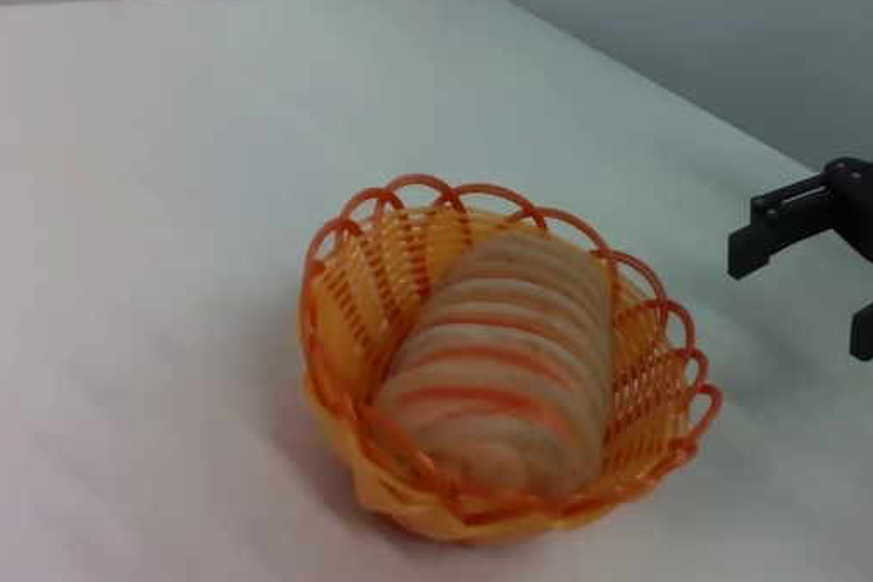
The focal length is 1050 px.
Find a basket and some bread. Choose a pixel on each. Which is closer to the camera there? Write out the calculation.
Basket: at (374, 266), depth ≈ 35.4 cm
Bread: at (496, 386), depth ≈ 29.1 cm
Depths: 29.1 < 35.4
Closer to the camera: bread
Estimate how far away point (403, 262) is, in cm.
37.3
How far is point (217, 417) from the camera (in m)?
0.310
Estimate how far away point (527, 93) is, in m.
0.705
